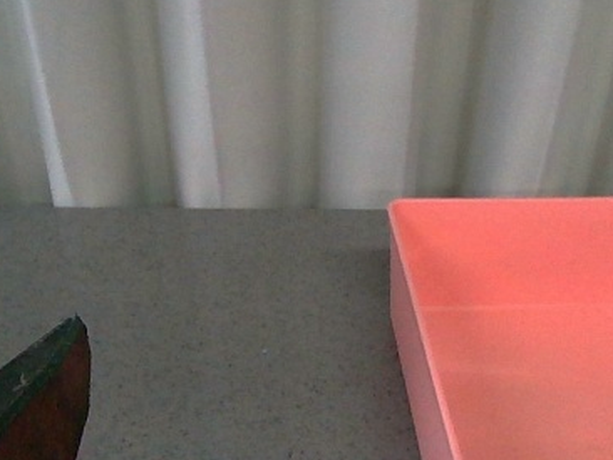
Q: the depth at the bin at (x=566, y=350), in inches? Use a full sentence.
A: The distance between the lens and the bin at (x=566, y=350) is 21.0 in.
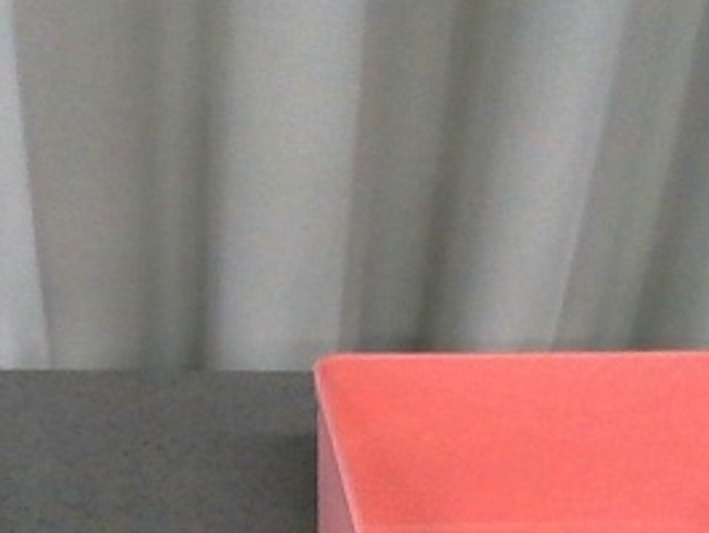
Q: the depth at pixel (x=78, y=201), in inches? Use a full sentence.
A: The distance between the lens and pixel (x=78, y=201) is 25.9 in.
